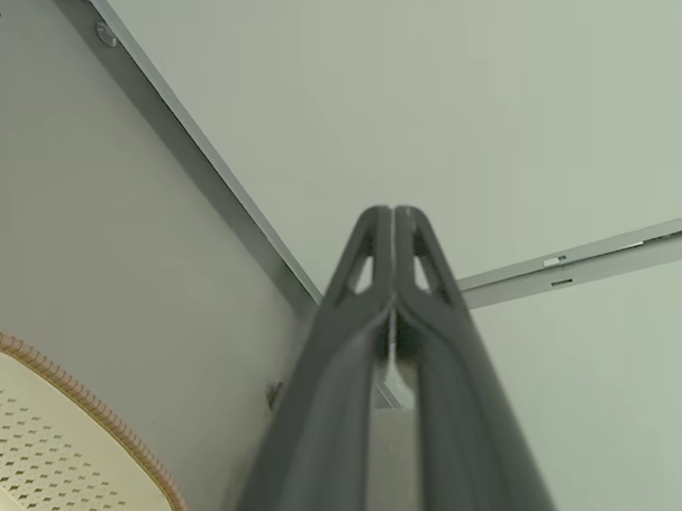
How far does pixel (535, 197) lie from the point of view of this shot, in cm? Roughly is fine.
80 centimeters
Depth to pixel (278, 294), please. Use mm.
1008 millimeters
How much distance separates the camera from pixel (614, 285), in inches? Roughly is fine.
35 inches
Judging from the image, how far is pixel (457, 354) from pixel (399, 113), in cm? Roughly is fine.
69 centimeters
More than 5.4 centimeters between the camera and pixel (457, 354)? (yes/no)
yes
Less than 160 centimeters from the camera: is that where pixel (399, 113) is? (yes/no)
yes
